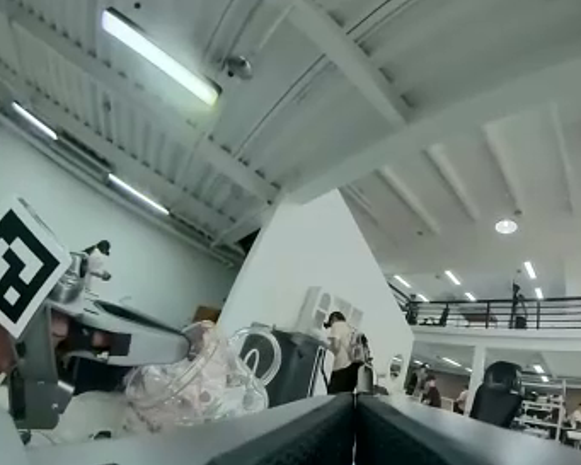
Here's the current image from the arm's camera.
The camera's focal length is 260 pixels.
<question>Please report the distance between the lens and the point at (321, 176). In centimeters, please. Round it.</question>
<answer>230 cm.</answer>
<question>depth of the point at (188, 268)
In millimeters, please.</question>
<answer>5393 mm.</answer>
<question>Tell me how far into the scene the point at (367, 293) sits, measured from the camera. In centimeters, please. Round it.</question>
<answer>422 cm.</answer>
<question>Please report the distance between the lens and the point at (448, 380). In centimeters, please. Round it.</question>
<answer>593 cm.</answer>
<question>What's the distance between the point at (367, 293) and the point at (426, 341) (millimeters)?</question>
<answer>3601 mm.</answer>
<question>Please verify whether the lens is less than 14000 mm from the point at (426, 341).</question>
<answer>Yes.</answer>
